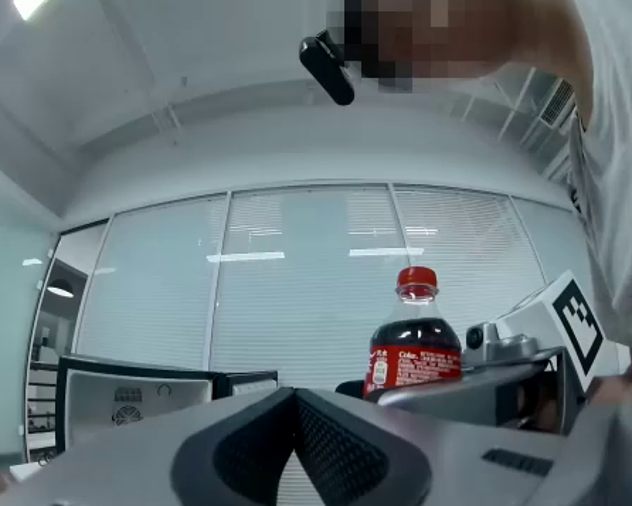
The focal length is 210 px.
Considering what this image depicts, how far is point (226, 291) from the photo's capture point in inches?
39.73

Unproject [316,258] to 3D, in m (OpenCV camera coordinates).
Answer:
(0.004, 0.028, 1.093)

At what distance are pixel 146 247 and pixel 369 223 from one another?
4.544 feet

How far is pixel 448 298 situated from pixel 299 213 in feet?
2.992

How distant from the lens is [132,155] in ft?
5.359

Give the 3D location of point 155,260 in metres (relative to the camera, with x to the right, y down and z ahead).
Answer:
(-0.980, 0.012, 1.109)

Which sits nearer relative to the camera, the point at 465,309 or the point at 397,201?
the point at 465,309

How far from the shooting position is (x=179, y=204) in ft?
4.293

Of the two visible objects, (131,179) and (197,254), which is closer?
(197,254)

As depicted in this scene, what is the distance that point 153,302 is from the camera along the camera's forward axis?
98.0cm

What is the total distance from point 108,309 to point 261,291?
1.032m

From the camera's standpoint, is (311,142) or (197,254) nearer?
(197,254)

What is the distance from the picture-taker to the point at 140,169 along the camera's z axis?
1.510 m

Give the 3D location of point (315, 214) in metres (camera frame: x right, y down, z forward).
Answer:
(-0.003, -0.218, 1.226)

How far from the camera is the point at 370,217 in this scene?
1.217 meters

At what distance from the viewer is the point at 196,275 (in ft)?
3.470

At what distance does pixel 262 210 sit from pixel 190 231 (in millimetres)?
469

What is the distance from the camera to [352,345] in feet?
2.912

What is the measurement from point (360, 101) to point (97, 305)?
262.3 cm

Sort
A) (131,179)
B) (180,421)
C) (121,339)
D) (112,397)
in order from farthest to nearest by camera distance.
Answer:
(131,179) > (121,339) > (112,397) > (180,421)

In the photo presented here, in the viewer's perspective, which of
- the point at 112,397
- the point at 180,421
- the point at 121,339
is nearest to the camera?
the point at 180,421

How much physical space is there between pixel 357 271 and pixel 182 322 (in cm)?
93.9

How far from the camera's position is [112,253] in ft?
3.752
